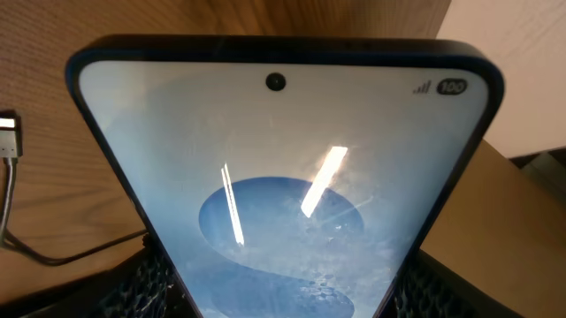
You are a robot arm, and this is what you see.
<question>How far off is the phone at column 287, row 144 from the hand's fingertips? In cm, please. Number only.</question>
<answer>5.1</answer>
